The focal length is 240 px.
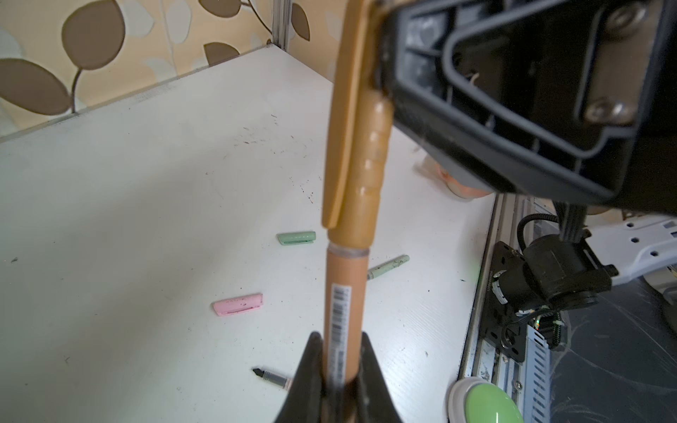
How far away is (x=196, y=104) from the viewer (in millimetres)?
475

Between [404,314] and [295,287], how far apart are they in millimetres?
167

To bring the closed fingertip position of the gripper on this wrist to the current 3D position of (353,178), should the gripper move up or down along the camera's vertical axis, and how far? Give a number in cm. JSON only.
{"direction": "up", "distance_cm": 5.9}

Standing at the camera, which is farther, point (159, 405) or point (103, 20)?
point (103, 20)

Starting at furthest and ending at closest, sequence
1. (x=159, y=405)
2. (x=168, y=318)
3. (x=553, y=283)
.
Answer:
(x=553, y=283), (x=168, y=318), (x=159, y=405)

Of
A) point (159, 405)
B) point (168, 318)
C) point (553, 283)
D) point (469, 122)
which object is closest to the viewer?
point (469, 122)

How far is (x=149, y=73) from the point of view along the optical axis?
476mm

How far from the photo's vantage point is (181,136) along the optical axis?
1.391ft

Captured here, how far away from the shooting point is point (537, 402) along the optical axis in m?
0.333

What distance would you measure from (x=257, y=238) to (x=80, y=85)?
0.397 meters

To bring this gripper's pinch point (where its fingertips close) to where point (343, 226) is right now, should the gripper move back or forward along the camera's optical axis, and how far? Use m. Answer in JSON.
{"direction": "back", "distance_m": 0.032}

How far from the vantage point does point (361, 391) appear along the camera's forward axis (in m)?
0.065

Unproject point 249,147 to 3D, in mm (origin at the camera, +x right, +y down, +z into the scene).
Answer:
(-169, -113, 450)

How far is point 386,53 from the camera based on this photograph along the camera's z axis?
0.051 m

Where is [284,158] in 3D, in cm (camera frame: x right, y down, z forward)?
(-10.4, -9.4, 45.7)

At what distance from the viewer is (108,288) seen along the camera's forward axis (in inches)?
11.02

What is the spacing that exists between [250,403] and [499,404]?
0.969 feet

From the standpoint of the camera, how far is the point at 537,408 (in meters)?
0.328

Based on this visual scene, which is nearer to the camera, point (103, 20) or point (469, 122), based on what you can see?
point (469, 122)

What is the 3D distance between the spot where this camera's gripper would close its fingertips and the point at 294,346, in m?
0.237

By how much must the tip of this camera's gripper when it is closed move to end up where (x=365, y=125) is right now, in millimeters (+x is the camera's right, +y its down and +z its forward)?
(7, -70, -37)

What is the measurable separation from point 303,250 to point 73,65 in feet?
1.529

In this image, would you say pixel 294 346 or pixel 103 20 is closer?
pixel 294 346

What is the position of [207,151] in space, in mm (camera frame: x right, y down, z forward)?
(-234, -99, 421)

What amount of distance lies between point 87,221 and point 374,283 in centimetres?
40.5

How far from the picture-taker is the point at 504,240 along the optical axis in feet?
1.612

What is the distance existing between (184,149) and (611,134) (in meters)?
0.492
